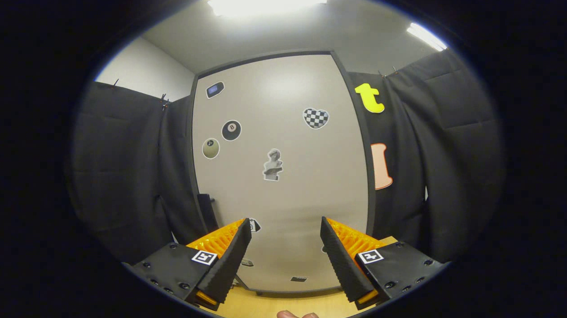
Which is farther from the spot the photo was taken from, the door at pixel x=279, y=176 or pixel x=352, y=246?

door at pixel x=279, y=176

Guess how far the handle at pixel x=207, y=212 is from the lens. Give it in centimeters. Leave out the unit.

24.2

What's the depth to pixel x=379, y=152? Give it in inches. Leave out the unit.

31.0

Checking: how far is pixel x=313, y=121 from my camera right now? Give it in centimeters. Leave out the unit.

26.4

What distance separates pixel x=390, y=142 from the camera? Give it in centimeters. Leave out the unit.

81.4

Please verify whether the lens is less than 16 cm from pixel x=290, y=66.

no

